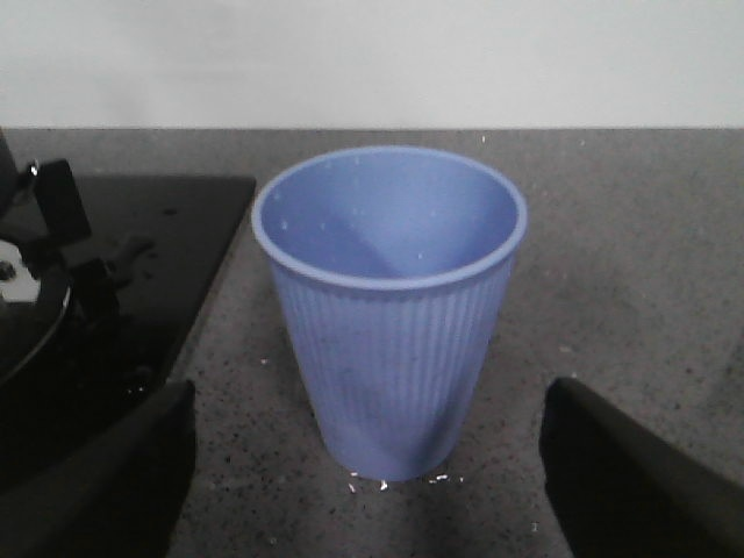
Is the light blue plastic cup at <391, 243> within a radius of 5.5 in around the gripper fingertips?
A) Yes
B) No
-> A
